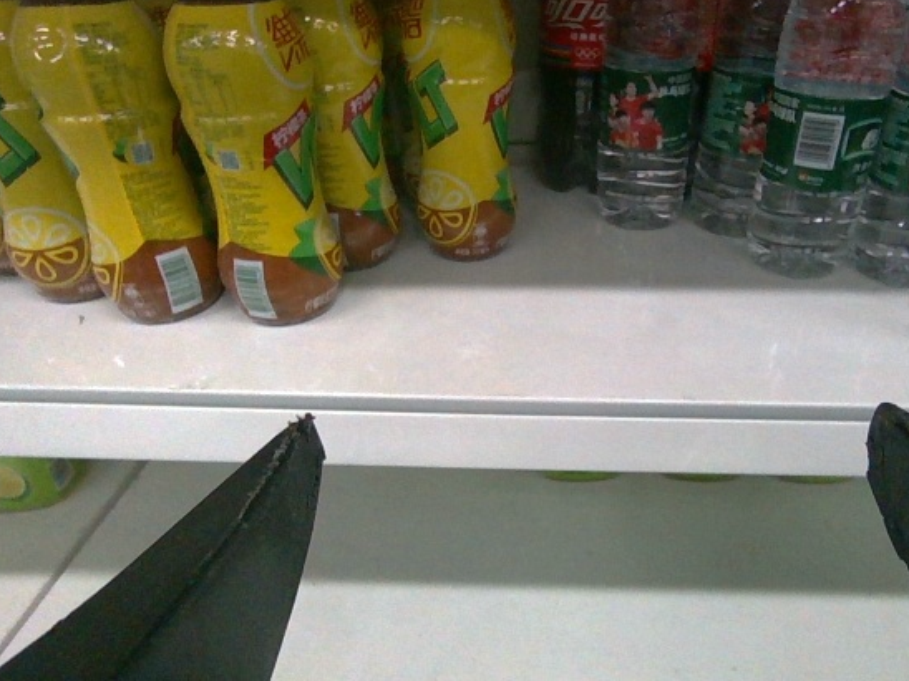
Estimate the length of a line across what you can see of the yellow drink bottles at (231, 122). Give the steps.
Real size: about 5.9 cm
Edge pixels: (189, 133), (310, 102)
Size in the image = sqrt((310 - 189)^2 + (133 - 102)^2) = 125 px
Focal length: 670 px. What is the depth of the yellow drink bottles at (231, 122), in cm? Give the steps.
Depth = focal length * real size / size in the image = 670 * 5.9 / 125 = 31.6 cm
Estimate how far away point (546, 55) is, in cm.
49.9
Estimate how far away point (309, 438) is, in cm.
9.8
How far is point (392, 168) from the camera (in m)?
0.451
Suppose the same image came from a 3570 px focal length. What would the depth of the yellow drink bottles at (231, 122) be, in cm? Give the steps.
Depth = focal length * real size / size in the image = 3570 * 5.9 / 125 = 168.5 cm
